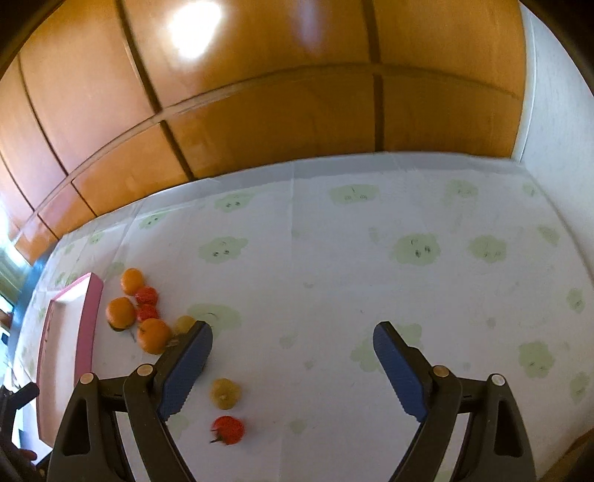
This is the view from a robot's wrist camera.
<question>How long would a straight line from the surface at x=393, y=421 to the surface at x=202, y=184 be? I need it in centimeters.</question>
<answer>46.0cm</answer>
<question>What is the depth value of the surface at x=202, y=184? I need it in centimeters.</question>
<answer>40.0cm</answer>
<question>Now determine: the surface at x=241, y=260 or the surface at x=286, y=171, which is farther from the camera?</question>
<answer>the surface at x=286, y=171</answer>
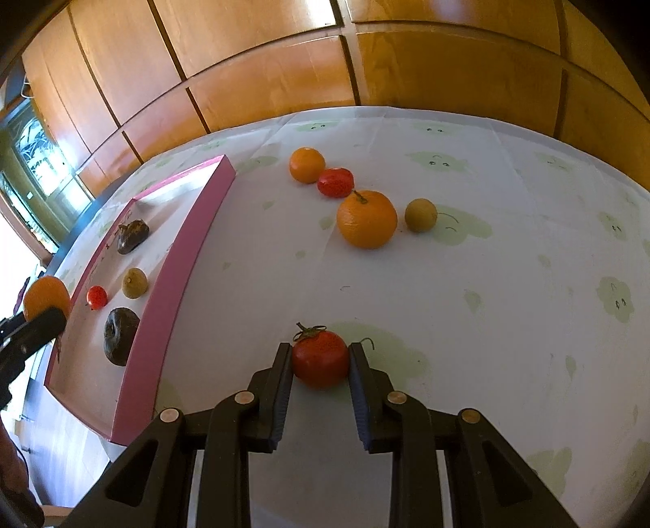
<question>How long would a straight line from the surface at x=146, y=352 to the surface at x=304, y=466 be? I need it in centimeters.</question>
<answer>11.8cm</answer>
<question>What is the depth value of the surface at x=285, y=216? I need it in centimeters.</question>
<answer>20.7cm</answer>
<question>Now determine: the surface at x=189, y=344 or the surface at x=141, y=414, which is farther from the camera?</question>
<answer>the surface at x=189, y=344</answer>
